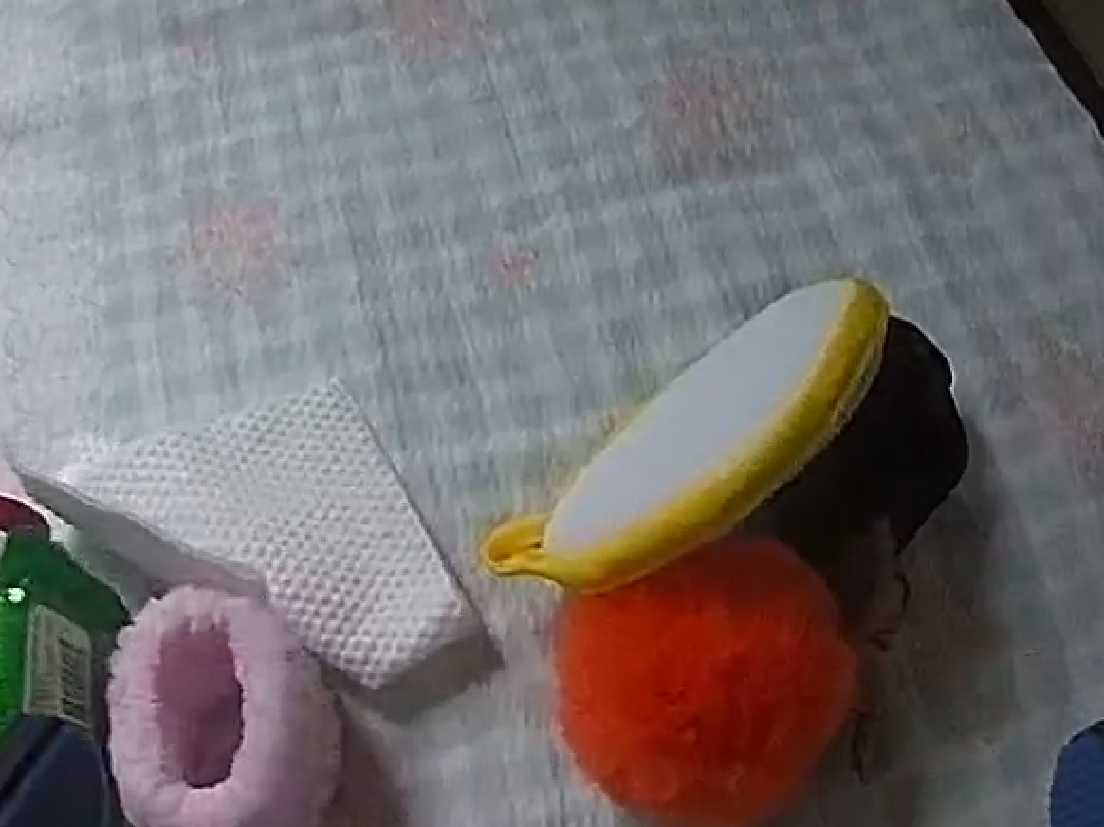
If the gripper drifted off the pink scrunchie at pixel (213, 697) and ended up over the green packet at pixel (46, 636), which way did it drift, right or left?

left

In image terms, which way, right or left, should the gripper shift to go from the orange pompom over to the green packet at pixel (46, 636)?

left

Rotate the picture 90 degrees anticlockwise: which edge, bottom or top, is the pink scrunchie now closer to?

bottom

